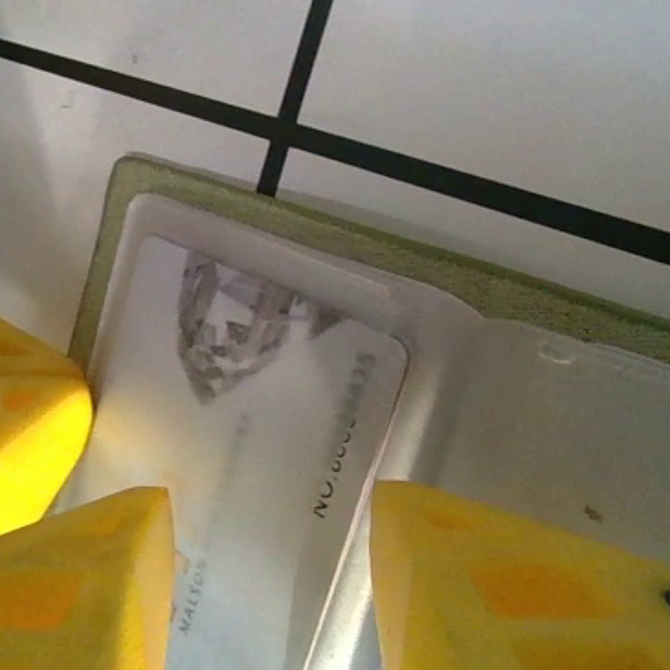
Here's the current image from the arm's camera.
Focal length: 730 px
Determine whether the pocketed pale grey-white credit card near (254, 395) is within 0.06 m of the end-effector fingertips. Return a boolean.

true

